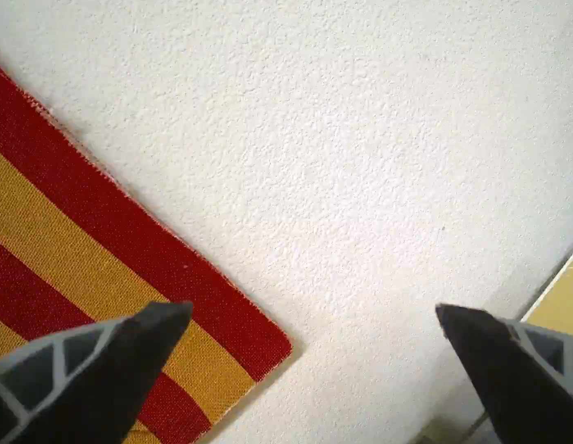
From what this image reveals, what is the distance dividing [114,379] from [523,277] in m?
0.438

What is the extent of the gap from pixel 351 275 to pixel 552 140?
0.255 meters

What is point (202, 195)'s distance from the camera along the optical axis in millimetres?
310

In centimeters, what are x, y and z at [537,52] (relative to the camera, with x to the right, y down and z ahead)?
(24.6, -16.6, 35.1)

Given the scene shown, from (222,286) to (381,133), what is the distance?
0.602ft

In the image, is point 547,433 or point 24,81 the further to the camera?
point 24,81

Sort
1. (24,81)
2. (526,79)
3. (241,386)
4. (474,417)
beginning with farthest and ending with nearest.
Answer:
(474,417)
(526,79)
(241,386)
(24,81)

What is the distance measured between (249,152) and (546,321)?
0.924 ft

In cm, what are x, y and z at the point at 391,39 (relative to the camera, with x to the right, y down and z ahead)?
(8.7, -15.3, 31.6)

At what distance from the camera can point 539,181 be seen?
15.13 inches

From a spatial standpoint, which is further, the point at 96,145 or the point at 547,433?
the point at 96,145

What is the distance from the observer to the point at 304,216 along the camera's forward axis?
333mm

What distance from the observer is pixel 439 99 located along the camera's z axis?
338 mm

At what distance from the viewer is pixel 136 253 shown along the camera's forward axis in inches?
11.77

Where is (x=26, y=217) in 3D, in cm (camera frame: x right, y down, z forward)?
(-18.6, -0.2, 27.7)

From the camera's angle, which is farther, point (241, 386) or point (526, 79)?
point (526, 79)

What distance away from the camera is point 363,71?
0.317 meters

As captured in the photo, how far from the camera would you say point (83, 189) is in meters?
0.276

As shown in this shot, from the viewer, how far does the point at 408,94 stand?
1.085 feet

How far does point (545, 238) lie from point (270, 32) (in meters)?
0.354

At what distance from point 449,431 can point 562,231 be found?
26.1cm

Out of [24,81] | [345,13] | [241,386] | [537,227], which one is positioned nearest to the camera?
[24,81]

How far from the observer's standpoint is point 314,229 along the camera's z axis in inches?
13.32
